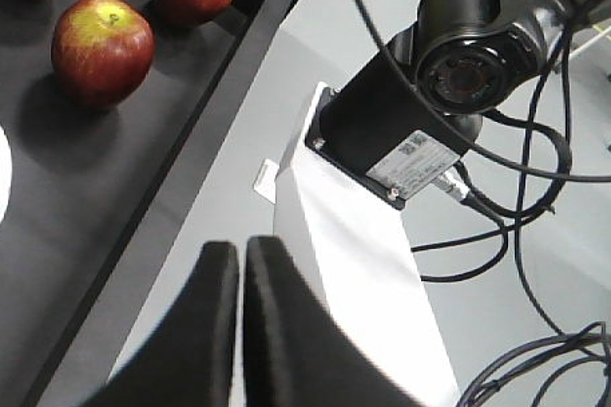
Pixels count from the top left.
(1) What gripper opening do I need for the pinkish-red apple seen at [102, 48]? (in cm) Round it.
Solution: 8
